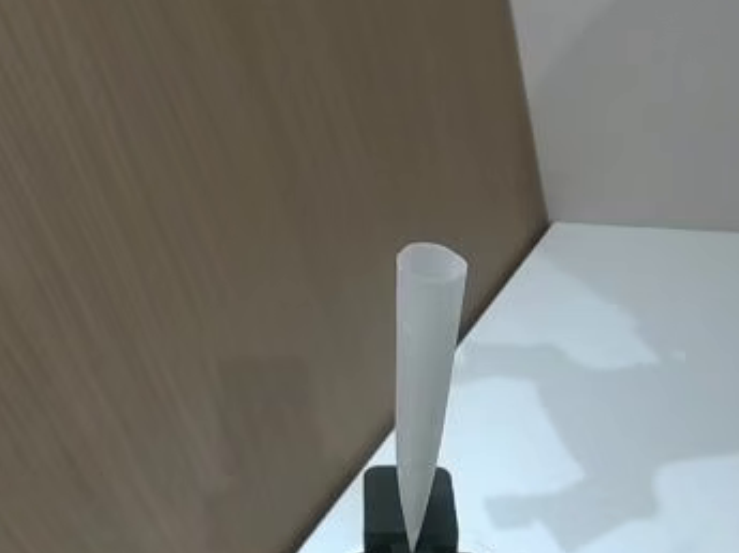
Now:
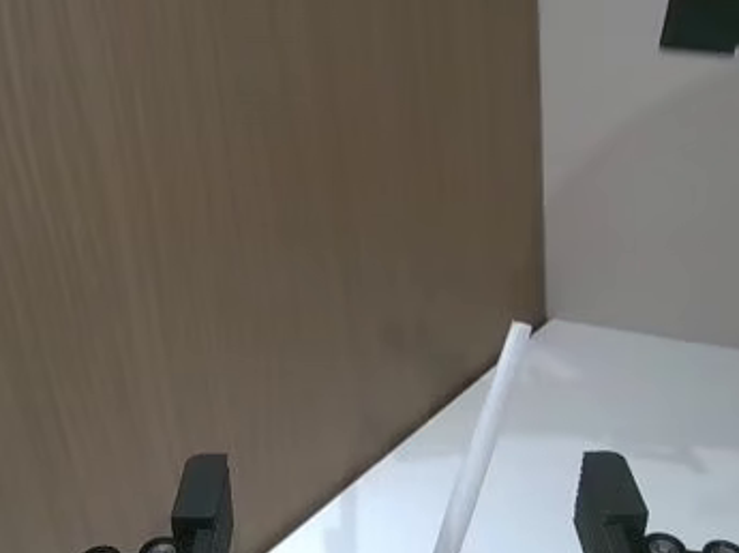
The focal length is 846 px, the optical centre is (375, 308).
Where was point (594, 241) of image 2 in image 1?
[589, 135]
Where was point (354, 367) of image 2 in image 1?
[339, 350]
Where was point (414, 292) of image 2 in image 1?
[393, 248]
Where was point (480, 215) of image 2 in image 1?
[456, 138]
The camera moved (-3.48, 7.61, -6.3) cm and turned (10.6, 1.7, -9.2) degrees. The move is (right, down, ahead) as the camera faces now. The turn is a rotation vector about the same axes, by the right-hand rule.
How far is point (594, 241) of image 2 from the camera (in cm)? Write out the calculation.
Match in image 1: (589, 135)
Lens distortion: small
Corrected for the turn = (589, 135) rotated by (-10.6, -1.7, 9.2) degrees = (571, 327)
Shift in y = 327 − 241 = 86 px
Pixels from centre = 327 − 308 = 19 px
Depth = (focal length × move down − pixels from centre × move ahead) / shift = (846 × 7.61 − 19 × (-6.3)) / 86 = (6438.06 − (-119.7)) / 86 = 6557.76 / 86 = 76.3 cm
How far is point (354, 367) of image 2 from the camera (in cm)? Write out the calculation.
Match in image 1: (339, 350)
Lens distortion: small
Corrected for the turn = (339, 350) rotated by (-10.6, -1.7, 9.2) degrees = (293, 501)
Shift in y = 501 − 367 = 134 px
Pixels from centre = 501 − 308 = 193 px
Depth = (focal length × move down − pixels from centre × move ahead) / shift = (846 × 7.61 − 193 × (-6.3)) / 134 = (6438.06 − (-1215.9)) / 134 = 7653.96 / 134 = 57.1 cm
